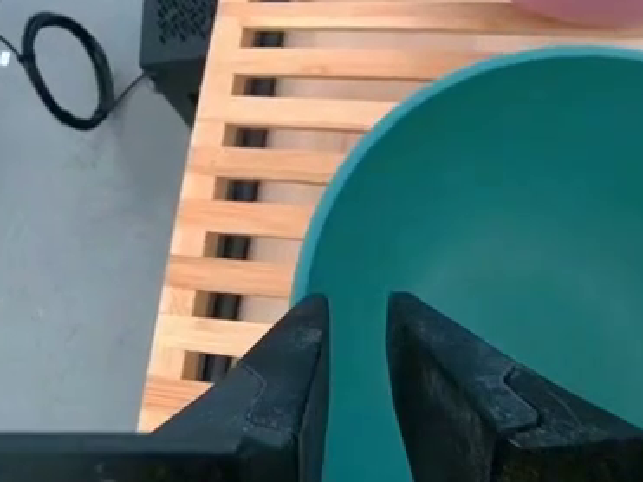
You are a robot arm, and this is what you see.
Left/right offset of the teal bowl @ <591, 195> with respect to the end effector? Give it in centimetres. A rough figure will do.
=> 8 centimetres to the right to line up with the teal bowl @ <591, 195>.
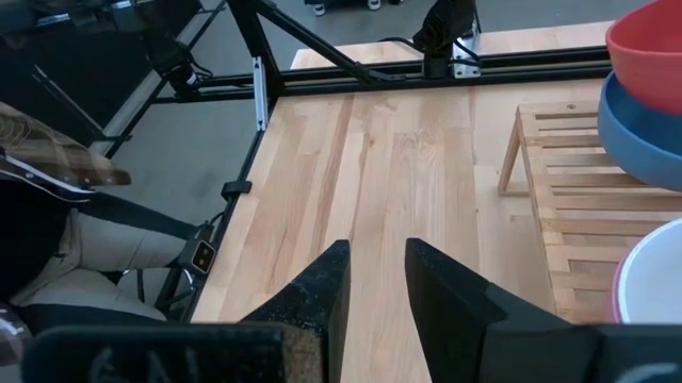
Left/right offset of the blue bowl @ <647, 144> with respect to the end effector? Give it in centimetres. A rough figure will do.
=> 23 centimetres to the right to line up with the blue bowl @ <647, 144>.
